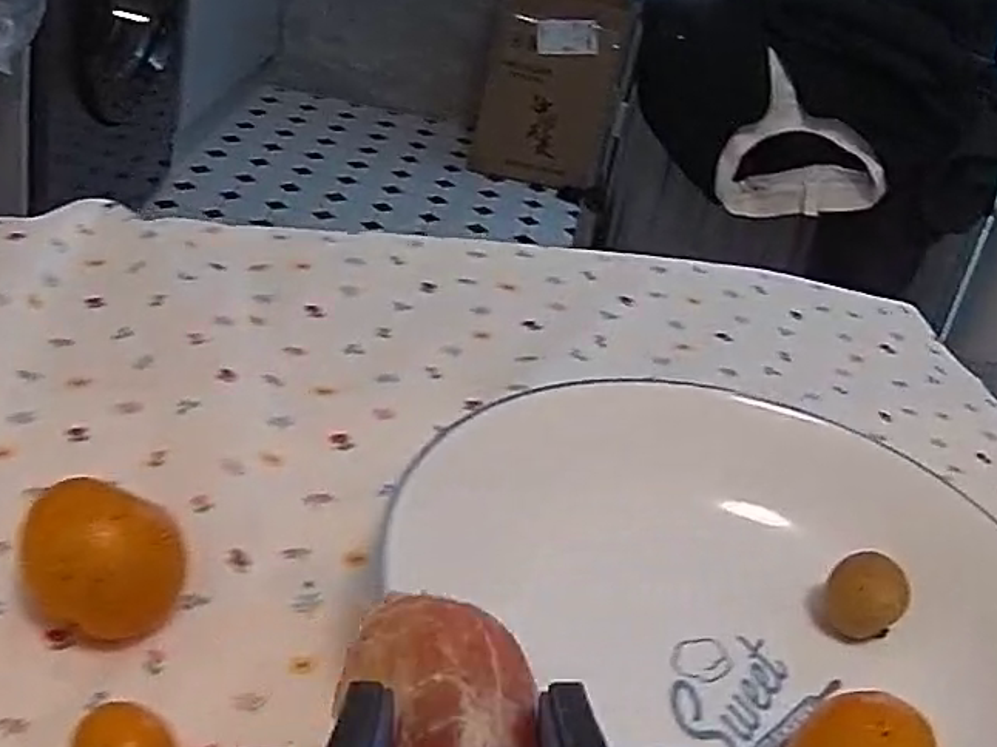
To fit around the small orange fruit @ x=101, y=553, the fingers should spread 0.043 m.
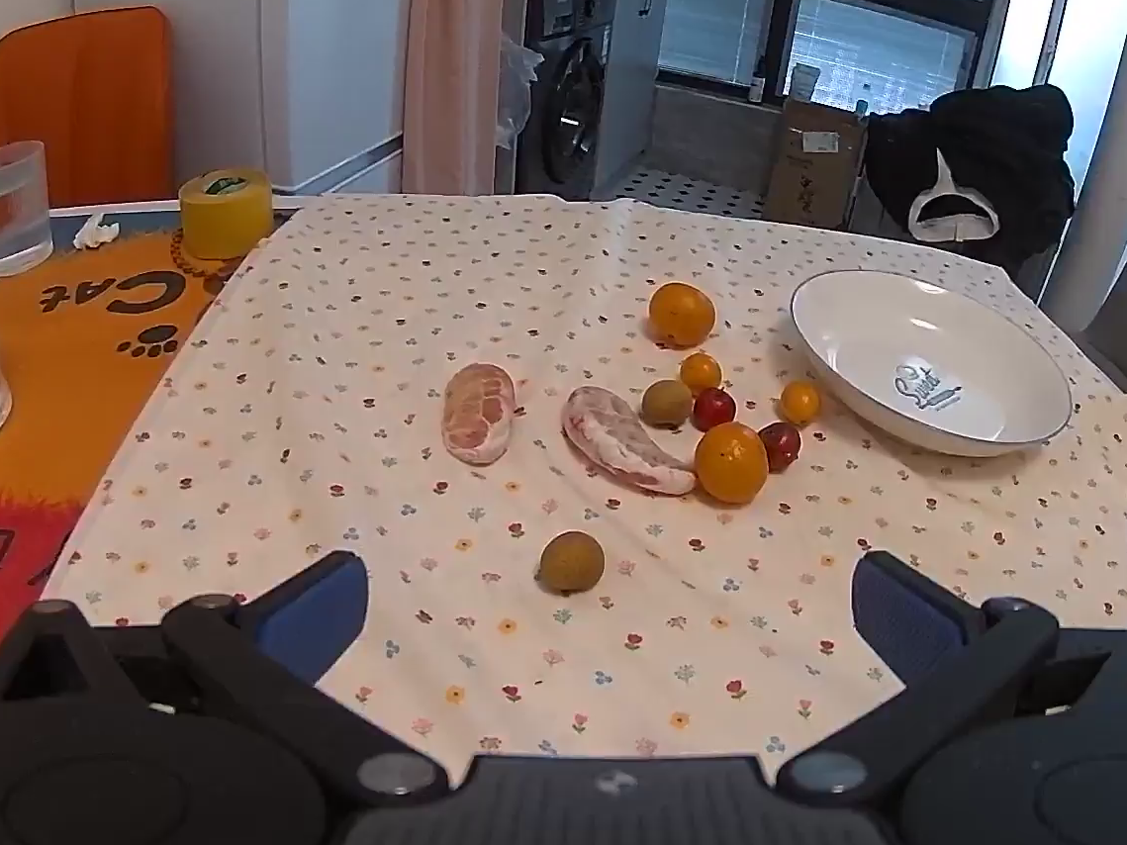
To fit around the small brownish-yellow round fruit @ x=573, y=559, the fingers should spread 0.028 m.
